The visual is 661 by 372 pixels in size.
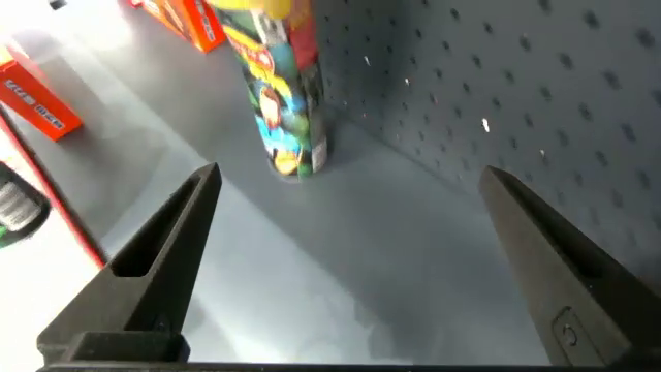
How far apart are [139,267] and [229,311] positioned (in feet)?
0.835

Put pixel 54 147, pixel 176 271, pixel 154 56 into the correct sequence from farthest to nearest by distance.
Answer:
1. pixel 154 56
2. pixel 54 147
3. pixel 176 271

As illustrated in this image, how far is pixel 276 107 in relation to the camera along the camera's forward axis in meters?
0.284

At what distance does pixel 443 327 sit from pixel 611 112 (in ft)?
0.683

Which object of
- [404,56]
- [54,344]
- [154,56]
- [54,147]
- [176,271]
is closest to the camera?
[54,344]

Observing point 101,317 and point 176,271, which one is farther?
point 176,271

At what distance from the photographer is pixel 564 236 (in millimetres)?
88

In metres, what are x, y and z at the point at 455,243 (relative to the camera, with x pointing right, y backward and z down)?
(0.128, -0.339, 0.057)

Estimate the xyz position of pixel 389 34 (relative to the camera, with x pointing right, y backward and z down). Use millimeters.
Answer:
(52, -286, -130)

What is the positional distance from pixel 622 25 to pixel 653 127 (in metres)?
0.068

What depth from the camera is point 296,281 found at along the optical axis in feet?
1.070

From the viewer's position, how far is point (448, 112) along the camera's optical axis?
30.3cm

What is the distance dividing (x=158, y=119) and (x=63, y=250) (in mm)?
194

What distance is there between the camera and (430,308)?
1.009 feet

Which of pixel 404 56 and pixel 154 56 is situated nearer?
pixel 404 56

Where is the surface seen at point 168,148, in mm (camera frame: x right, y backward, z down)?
(-202, -425, -49)

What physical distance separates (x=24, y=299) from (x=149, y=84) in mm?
312

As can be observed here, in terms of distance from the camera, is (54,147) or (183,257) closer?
(183,257)

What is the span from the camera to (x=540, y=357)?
0.282 m

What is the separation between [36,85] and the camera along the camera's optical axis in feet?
1.205

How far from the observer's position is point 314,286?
0.322 metres

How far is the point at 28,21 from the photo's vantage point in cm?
61.7

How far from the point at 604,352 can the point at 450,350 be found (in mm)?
252
